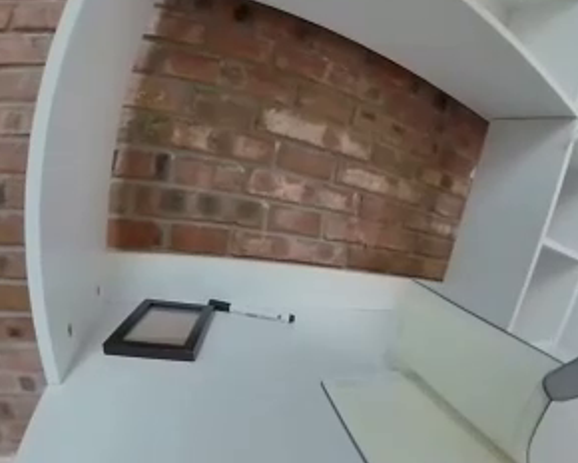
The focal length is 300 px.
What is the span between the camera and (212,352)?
0.403 metres

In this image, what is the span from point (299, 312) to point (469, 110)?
0.668 m

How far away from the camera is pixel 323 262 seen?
0.697 m

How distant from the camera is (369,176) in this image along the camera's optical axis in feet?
2.259

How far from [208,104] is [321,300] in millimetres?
425

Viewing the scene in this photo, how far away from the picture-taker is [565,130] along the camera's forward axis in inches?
17.26

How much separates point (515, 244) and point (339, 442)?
1.731 ft

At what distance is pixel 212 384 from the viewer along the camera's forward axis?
33.0cm

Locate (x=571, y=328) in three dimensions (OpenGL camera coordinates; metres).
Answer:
(0.980, -0.297, -0.713)

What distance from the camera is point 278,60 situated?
606 mm

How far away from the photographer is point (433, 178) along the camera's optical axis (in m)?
0.725

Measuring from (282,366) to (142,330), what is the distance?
202 millimetres

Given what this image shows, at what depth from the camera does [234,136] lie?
0.616 meters

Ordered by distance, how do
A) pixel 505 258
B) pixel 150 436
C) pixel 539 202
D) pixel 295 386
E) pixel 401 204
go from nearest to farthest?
pixel 150 436 → pixel 295 386 → pixel 539 202 → pixel 505 258 → pixel 401 204

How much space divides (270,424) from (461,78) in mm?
658

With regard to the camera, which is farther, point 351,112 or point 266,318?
point 351,112

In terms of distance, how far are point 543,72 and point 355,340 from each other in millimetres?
559

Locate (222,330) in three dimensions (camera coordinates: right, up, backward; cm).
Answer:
(-10.7, -14.4, -47.1)

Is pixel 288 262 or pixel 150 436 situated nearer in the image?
pixel 150 436

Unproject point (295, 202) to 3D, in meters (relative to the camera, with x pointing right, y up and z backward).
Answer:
(0.014, 0.059, -0.663)

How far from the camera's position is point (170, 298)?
542 mm

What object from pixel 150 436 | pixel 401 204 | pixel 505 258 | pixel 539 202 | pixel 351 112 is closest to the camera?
pixel 150 436

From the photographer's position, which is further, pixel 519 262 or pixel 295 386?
pixel 519 262
